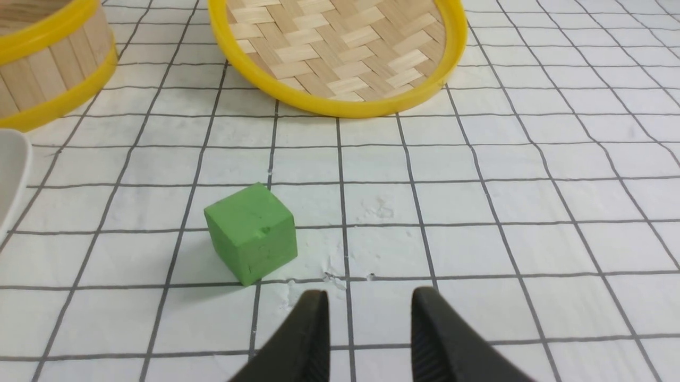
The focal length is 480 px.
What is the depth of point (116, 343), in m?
0.23
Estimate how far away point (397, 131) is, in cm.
36.7
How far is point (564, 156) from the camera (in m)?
0.35
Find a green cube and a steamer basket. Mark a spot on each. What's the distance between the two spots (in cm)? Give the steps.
Green cube: pixel (251, 223), depth ≈ 24.5 cm
Steamer basket: pixel (353, 59), depth ≈ 42.3 cm
Gap in the image plane ≈ 14.5 cm
Depth gap = 42.3 − 24.5 = 17.8 cm
Total distance = √(gap in the image plane² + depth gap²) = √(14.5² + 17.8²) = 23.0 cm
